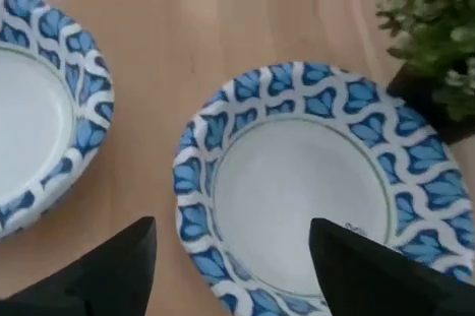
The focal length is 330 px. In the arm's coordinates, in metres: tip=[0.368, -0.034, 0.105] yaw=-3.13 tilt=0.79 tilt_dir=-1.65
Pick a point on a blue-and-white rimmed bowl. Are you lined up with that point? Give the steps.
Blue-and-white rimmed bowl: at (305, 147)
Where the gripper would land if it went straight down: (203, 275)
Gap right in the image ≈ 0.082 m
Gap up in the image ≈ 0.101 m
Image right, in the arm's axes = (cos(yaw), sin(yaw)) = (cos(-3.13), sin(-3.13)) = (-1.000, -0.012)
Image up, in the arm's axes = (-sin(yaw), cos(yaw)) = (0.012, -1.000)
Move = gap right × image right + gap up × image up = 0.082 × (-1.000, -0.012) + 0.101 × (0.012, -1.000) = (-0.081, -0.102) m
Target = tip + move = (0.368, -0.034) + (-0.081, -0.102) = (0.287, -0.136) m
Length of the move = √((-0.081)² + (-0.102)²) = 0.130 m
Lined up (within 0.02 m)? 0.130 ≥ 0.02, so no
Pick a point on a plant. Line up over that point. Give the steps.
Plant: at (457, 36)
Where the gripper would land if it went straight down: (203, 275)
Gap right in the image ≈ 0.094 m
Gap up in the image ≈ 0.083 m
Image right, in the arm's axes = (cos(yaw), sin(yaw)) = (cos(-3.13), sin(-3.13)) = (-1.000, -0.012)
Image up, in the arm's axes = (-sin(yaw), cos(yaw)) = (0.012, -1.000)
Move = gap right × image right + gap up × image up = 0.094 × (-1.000, -0.012) + 0.083 × (0.012, -1.000) = (-0.093, -0.084) m
Target = tip + move = (0.368, -0.034) + (-0.093, -0.084) = (0.275, -0.118) m
Length of the move = √((-0.093)² + (-0.084)²) = 0.125 m
Already lined up (within 0.02 m)? 0.125 ≥ 0.02, so no
